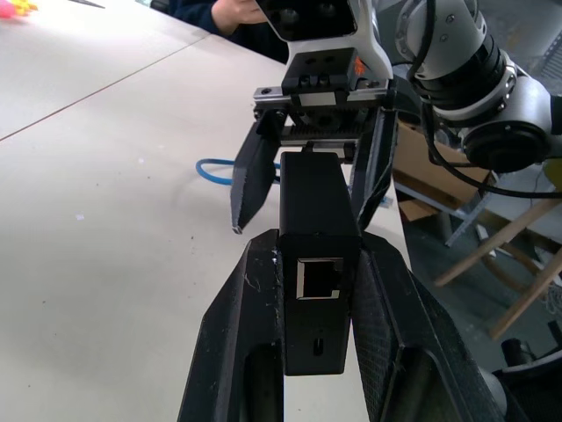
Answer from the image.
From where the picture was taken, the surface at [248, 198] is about 14.7 cm away.
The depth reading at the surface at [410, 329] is 6.0 cm.
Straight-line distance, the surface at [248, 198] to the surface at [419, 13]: 16.0 cm.
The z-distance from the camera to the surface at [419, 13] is 20.5 cm.
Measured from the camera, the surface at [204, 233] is 25.8 cm away.
